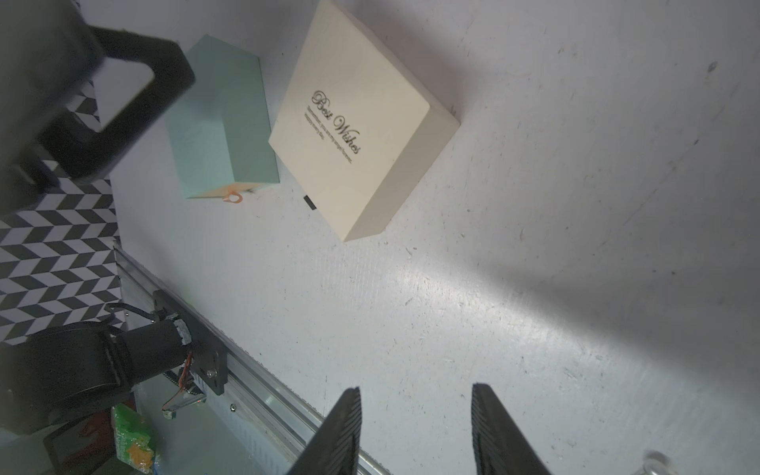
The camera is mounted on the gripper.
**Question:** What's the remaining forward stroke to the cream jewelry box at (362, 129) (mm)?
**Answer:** 72 mm

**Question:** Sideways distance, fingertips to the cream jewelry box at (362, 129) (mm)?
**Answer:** 16 mm to the left

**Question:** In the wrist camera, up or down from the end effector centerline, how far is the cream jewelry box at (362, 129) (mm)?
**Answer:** 76 mm up

